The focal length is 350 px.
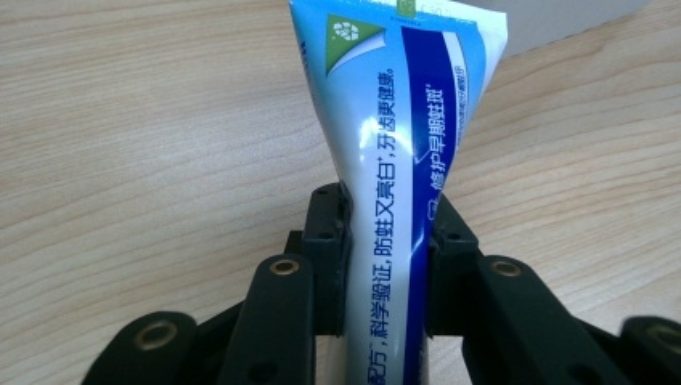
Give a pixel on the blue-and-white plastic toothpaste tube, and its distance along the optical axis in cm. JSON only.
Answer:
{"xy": [397, 137], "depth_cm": 7.4}

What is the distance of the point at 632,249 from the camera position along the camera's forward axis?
0.164 meters

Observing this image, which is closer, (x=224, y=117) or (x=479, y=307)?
(x=479, y=307)

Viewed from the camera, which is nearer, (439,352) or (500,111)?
(439,352)

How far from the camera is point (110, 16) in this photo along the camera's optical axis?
17.4 cm

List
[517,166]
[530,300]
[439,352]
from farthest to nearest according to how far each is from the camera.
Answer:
[517,166] > [439,352] > [530,300]

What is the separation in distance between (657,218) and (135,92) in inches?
10.23

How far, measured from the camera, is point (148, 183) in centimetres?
15.8

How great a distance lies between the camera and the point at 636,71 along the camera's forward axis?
183 millimetres

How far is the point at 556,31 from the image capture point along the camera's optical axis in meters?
0.179

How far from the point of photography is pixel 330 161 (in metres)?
0.165

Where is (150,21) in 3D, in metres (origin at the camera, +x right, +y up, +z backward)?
(-0.096, 0.086, -0.174)

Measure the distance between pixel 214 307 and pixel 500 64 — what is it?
182mm

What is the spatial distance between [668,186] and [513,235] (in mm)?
85

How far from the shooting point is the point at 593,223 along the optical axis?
0.544 ft

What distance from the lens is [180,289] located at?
0.150 metres

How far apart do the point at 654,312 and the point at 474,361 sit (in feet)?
0.480

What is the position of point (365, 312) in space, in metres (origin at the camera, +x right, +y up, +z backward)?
(0.006, -0.027, -0.079)
